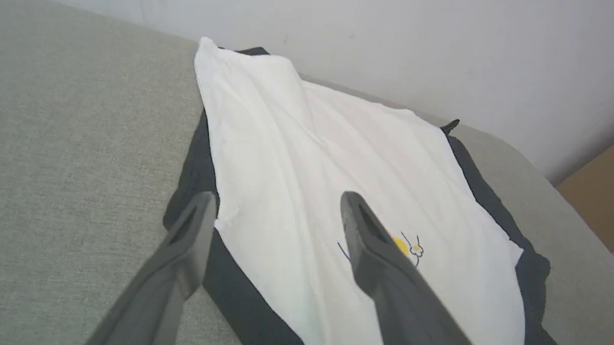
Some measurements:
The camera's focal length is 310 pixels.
Prompt: Find the distance between the surface at (278, 151) and the camera. No need to be exact. Don't use digits.
Response: twenty-nine centimetres

Prompt: Is the surface at (116, 164) less than 10 centimetres from the camera? Write 1 for yes and 0 for no.
Response: 0

Prompt: Give me the depth of the surface at (482, 97). No need to be exact. Don't use digits.
Response: seventy-eight centimetres

Prompt: Could you check if the surface at (284, 167) is closer to the camera than 40 centimetres? Write 1 for yes and 0 for no.
Response: 1

Prompt: Not the pixel distance, the real one: how far is the surface at (284, 167) from the surface at (199, 316)? No need to be exact. Don't use digits.
Response: fourteen centimetres

Prompt: So how far is the surface at (116, 164) from the surface at (482, 97)? No need to be exact. Don't use digits.
Response: eighty-two centimetres

